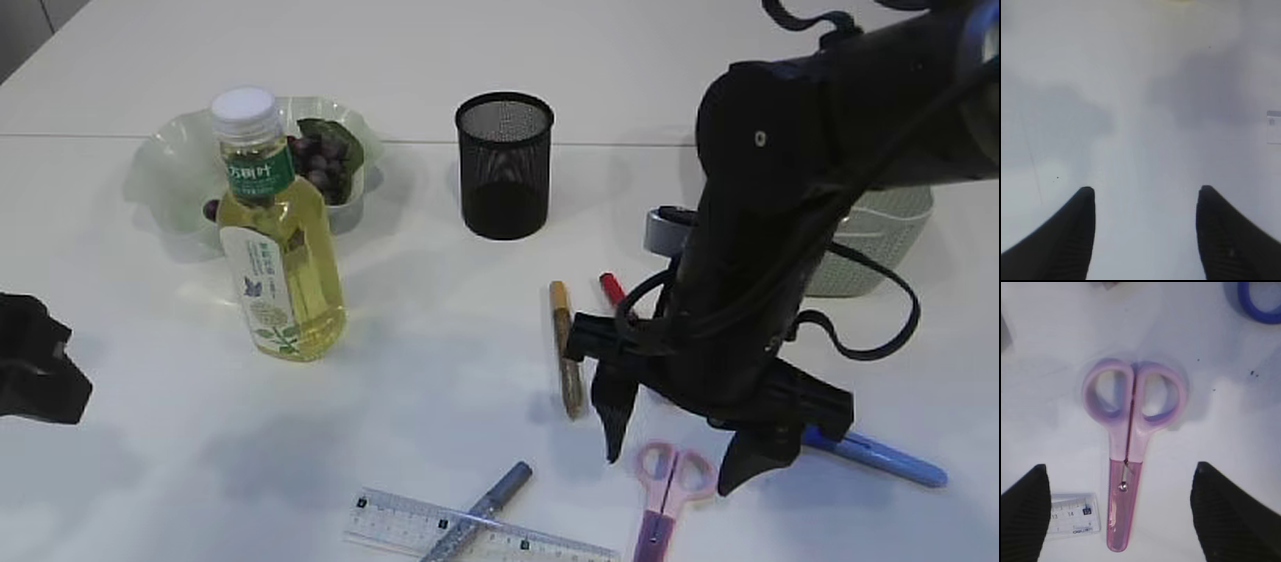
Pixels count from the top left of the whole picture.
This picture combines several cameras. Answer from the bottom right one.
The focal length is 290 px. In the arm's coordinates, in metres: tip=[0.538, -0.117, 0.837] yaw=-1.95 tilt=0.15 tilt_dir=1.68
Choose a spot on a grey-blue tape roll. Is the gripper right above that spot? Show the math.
Grey-blue tape roll: at (1272, 302)
Going straight down, the gripper lands at: (1126, 429)
Offset right in the picture: about 0.061 m
Offset up in the picture: about 0.062 m
Picture right, in the arm's axes = (cos(yaw), sin(yaw)) = (cos(-1.95), sin(-1.95)) = (-0.370, -0.929)
Picture up, in the arm's axes = (-sin(yaw), cos(yaw)) = (0.929, -0.370)
Move = offset right * picture right + offset up * picture up = 0.061 * (-0.370, -0.929) + 0.062 * (0.929, -0.370) = (0.035, -0.080) m
Target = tip + move = (0.538, -0.117) + (0.035, -0.080) = (0.573, -0.197) m
Length of the move = sqrt(0.035^2 + (-0.080)^2) = 0.087 m
Lined up (within 0.02 m)? 0.087 >= 0.02, so no
